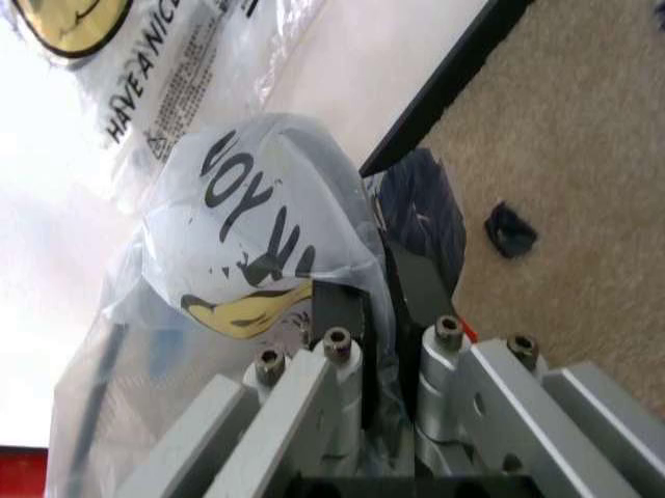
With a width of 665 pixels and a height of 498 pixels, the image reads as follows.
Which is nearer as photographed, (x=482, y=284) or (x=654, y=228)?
(x=654, y=228)

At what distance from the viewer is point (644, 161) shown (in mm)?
303

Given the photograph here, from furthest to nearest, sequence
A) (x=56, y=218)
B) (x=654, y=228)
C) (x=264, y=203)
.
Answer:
(x=56, y=218) → (x=654, y=228) → (x=264, y=203)

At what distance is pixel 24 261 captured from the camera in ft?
1.517

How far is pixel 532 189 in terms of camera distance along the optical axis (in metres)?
0.370

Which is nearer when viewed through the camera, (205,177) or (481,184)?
(205,177)

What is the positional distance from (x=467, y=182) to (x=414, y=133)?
9.8cm

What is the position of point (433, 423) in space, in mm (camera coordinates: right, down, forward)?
(30, 37, 95)

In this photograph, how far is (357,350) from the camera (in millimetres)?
93

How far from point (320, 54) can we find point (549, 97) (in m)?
0.264

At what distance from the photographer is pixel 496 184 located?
40.2cm

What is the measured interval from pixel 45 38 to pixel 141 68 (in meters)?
0.075

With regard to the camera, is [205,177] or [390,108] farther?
[390,108]

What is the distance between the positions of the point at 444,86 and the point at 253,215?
0.415 meters

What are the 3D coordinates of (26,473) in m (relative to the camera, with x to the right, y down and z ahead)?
(-0.676, 0.374, 0.748)

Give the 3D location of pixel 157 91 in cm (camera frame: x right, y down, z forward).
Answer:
(-17.6, -12.2, 34.4)

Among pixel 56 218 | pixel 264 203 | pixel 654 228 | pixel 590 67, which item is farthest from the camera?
pixel 56 218

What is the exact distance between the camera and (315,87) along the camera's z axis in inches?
16.57

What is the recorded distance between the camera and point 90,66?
313 millimetres

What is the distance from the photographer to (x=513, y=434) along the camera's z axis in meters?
0.067

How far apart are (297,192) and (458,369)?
6.5 cm

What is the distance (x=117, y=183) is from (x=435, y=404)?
0.404 meters

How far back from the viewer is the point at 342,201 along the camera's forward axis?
0.118 m
